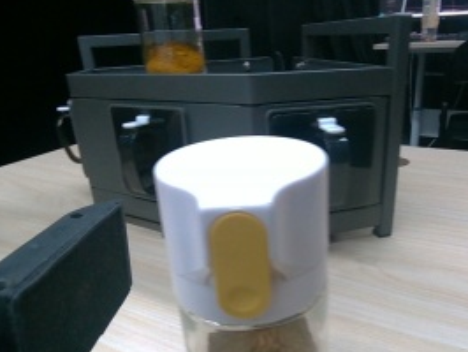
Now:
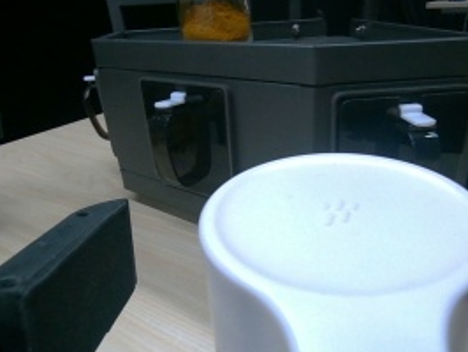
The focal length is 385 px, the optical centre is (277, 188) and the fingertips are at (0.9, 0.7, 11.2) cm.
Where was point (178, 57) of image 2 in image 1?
[142, 86]
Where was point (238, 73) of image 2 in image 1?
[191, 97]
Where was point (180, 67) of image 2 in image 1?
[143, 95]
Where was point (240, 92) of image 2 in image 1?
[193, 112]
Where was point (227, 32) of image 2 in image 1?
[185, 67]
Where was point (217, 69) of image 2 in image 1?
[174, 95]
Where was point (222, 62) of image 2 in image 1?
[178, 89]
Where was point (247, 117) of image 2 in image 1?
[199, 132]
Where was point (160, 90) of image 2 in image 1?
[127, 114]
